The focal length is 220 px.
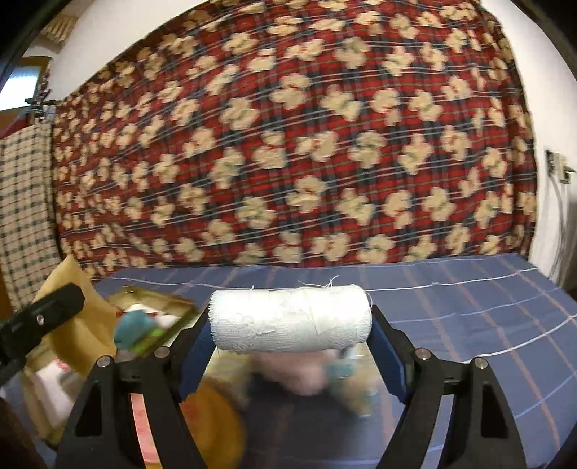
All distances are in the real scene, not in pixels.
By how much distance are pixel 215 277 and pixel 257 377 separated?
1.028 feet

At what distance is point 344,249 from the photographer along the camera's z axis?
451 mm

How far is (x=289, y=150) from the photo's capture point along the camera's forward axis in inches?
15.12

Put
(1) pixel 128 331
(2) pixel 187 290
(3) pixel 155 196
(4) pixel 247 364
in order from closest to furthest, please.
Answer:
1. (4) pixel 247 364
2. (1) pixel 128 331
3. (2) pixel 187 290
4. (3) pixel 155 196

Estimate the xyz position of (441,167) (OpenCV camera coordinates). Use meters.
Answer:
(0.304, -0.163, 0.351)

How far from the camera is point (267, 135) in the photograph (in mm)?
375

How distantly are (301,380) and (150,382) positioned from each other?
0.144 m

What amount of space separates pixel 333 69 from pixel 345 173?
21.1cm

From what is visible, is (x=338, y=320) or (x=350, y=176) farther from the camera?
(x=350, y=176)

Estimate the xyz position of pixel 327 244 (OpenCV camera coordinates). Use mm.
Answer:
(74, -9, 452)

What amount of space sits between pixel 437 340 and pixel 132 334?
0.366 meters

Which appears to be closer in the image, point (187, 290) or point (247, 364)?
point (247, 364)

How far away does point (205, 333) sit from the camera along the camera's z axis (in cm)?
8.9

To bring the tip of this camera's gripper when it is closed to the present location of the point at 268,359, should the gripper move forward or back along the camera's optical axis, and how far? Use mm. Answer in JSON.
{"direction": "forward", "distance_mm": 44}

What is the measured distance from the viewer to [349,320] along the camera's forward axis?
9.4cm

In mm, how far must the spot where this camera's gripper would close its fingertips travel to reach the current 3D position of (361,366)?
116

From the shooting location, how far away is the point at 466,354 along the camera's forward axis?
6.66 inches

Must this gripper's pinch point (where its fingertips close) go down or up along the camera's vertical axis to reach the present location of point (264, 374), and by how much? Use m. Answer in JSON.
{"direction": "down", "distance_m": 0.073}

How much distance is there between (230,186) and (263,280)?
0.648 ft

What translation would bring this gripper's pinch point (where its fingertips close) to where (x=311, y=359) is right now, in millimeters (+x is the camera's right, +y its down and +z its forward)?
(17, 62, 50)

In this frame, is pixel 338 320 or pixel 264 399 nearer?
pixel 338 320

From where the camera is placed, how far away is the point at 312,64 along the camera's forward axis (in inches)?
12.06

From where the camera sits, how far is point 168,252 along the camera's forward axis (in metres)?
0.513

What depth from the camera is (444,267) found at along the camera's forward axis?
14.48 inches

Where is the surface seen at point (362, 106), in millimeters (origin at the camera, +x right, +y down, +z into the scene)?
(133, -264, 338)

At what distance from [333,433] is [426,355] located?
12.7 centimetres

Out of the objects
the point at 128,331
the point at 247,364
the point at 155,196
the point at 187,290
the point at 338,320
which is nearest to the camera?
the point at 338,320
